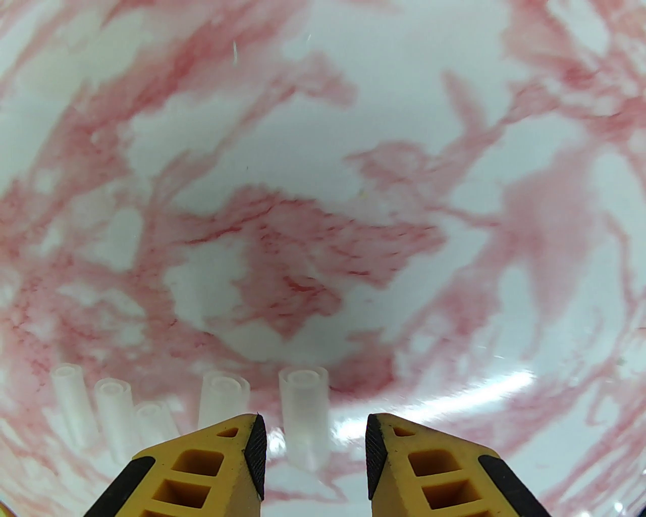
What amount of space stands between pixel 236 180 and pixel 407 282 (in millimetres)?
62

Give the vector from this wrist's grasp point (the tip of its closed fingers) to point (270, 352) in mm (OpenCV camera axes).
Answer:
(-9, -16, 16)

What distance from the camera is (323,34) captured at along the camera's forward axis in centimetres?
9.5

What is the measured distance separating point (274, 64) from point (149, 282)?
0.083 metres

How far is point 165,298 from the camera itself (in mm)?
106

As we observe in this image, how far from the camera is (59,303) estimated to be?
10.7 centimetres

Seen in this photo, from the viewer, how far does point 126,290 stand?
0.106 meters

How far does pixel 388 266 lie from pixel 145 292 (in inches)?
3.18

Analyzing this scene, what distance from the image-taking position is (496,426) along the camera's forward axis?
113 mm

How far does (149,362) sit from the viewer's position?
109 mm

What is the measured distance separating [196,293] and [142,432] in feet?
0.223

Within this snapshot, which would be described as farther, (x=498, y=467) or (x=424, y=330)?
(x=424, y=330)

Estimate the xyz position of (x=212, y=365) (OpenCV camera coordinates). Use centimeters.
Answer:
(-3.4, 3.5, 10.9)

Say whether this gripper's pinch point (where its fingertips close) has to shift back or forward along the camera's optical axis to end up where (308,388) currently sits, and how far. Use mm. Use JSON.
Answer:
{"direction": "forward", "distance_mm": 18}

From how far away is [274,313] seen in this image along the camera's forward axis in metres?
0.106

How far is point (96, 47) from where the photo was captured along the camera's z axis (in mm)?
94

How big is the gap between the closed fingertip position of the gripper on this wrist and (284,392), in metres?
0.019

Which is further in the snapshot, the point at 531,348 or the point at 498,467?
the point at 531,348

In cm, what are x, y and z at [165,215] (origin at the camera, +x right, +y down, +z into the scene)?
(-4.8, -1.4, 10.3)

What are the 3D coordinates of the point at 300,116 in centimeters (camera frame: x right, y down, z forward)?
(-0.4, -4.4, 9.9)

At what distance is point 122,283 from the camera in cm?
10.6

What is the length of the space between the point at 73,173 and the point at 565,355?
0.209 metres

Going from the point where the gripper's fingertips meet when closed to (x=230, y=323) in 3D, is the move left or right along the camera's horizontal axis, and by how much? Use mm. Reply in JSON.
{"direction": "left", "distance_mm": 21}

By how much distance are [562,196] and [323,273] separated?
95mm
